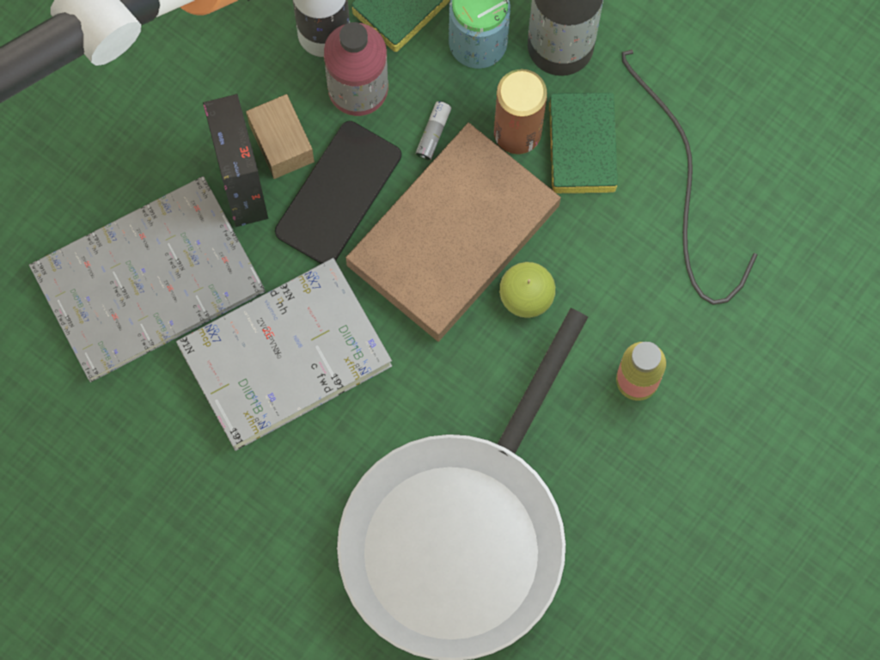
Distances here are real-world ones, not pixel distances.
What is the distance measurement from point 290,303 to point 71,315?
0.239m

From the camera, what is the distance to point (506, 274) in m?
2.495

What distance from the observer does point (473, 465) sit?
2473 millimetres

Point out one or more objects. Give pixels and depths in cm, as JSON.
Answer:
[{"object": "book", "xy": [284, 354], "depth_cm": 248.7}, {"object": "bottle", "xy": [356, 69], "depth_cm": 246.7}]

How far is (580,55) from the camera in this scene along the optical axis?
8.360 ft

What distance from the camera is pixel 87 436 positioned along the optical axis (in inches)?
98.03

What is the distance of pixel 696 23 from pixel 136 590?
0.895 m

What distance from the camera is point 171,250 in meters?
2.527

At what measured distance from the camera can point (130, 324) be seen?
8.221 ft

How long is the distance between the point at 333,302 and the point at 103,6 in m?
0.482

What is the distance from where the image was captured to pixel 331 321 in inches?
98.28

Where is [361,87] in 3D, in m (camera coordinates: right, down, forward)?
(-0.086, -0.264, 2.497)

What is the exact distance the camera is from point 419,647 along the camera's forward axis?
240.1cm

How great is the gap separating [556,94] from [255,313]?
1.364 ft

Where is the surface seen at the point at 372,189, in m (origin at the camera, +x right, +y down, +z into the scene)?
(-0.075, -0.156, 2.553)
